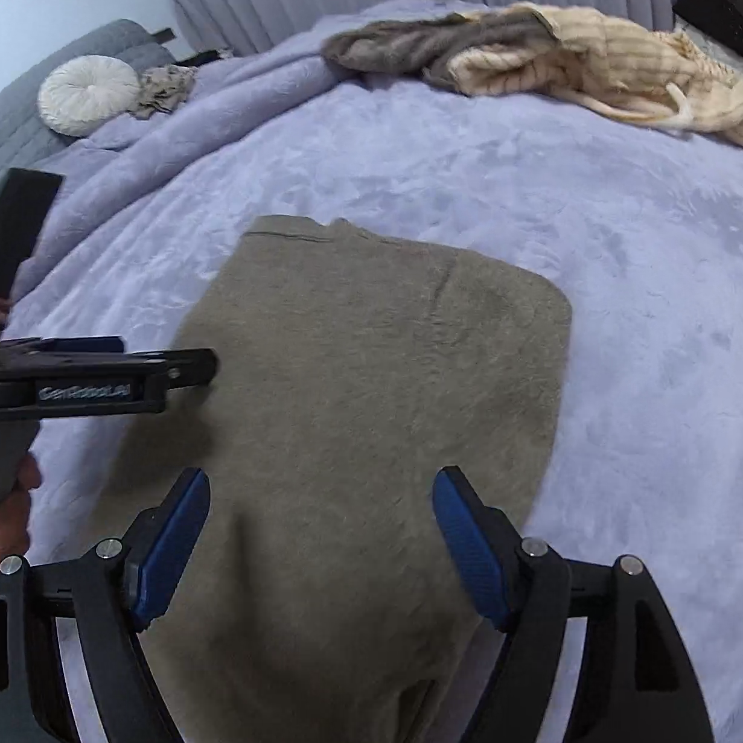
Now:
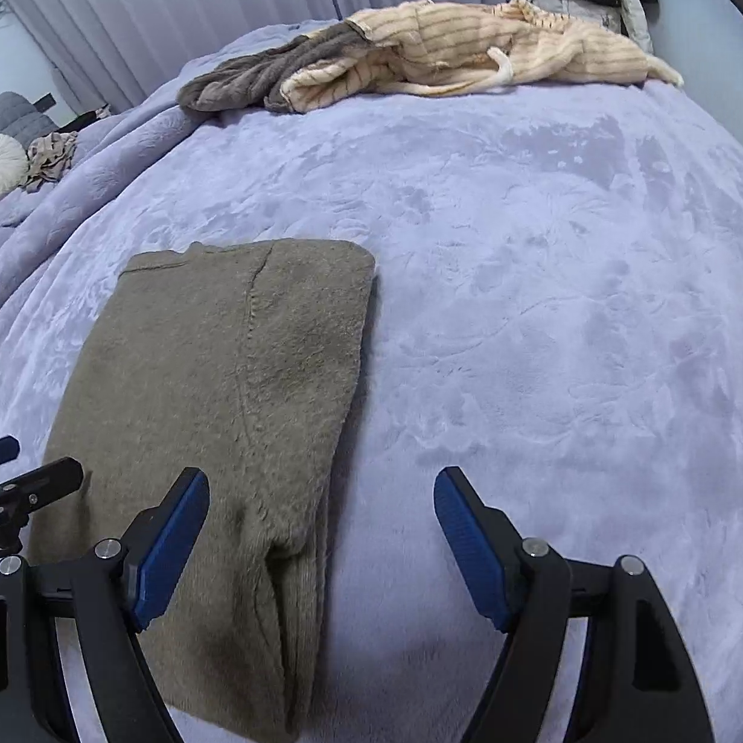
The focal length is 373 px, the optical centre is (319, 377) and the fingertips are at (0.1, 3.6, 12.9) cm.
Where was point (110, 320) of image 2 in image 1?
[225, 292]
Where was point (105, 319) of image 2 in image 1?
[218, 289]
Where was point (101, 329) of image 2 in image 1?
[212, 300]
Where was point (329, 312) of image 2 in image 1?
[531, 376]
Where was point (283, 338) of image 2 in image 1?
[477, 398]
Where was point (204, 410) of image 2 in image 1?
[356, 463]
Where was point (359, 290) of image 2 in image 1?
[563, 351]
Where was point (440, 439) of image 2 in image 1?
[601, 553]
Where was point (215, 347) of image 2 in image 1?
[378, 376]
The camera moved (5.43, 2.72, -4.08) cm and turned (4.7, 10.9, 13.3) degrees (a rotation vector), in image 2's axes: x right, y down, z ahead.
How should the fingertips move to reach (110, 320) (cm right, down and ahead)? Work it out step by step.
In image 1: (225, 292)
Lens distortion: too large to triangulate
Estimated depth ≈ 25.6 cm
Right of the camera ≈ -16.4 cm
Down from the camera ≈ -4.5 cm
From the fingertips = (right, down, depth) − fingertips = (-16.4, -4.5, 25.6) − (0.1, 3.6, 12.9) = (-16.5, -8.1, 12.7) cm
Is that point where the fingertips would close? no
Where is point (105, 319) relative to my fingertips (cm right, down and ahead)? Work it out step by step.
In image 1: (218, 289)
Lens distortion: too large to triangulate
Estimated depth ≈ 25.9 cm
Right of the camera ≈ -17.1 cm
Down from the camera ≈ -4.6 cm
From the fingertips = (right, down, depth) − fingertips = (-17.1, -4.6, 25.9) − (0.1, 3.6, 12.9) = (-17.2, -8.2, 13.0) cm
Is that point where the fingertips would close? no
